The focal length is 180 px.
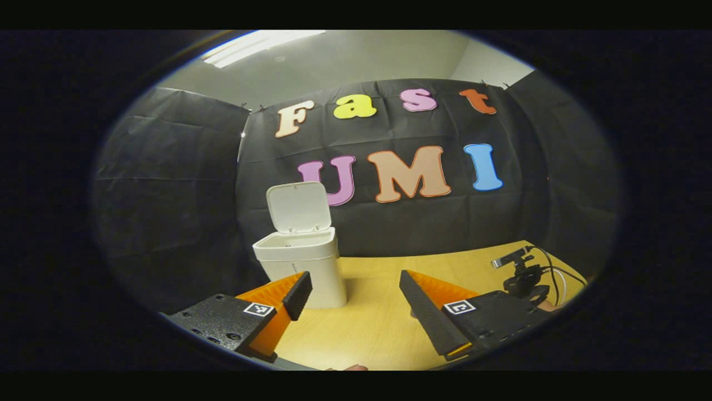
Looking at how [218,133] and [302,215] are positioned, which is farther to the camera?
[218,133]

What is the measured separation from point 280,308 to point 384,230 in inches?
29.56

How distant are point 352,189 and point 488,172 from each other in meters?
0.676

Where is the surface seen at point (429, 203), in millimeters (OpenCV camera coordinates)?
(331, 5, 744)

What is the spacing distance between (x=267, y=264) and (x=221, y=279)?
728mm

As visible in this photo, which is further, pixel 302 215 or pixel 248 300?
pixel 302 215

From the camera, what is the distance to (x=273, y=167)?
90.8cm

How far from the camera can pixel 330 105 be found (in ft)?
2.802

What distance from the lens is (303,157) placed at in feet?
2.854

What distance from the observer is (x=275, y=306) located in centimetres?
8.0

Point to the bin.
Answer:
(301, 267)

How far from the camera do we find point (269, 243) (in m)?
0.452

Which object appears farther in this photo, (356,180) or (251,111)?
(251,111)

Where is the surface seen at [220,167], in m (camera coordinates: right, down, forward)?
(-0.805, -0.234, 0.792)

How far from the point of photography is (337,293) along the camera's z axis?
0.403 m

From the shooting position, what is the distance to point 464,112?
66.1 cm

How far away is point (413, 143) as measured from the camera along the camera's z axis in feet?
2.415

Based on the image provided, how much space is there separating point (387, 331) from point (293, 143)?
1027 mm

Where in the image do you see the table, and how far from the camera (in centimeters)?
(367, 329), 33.3 centimeters
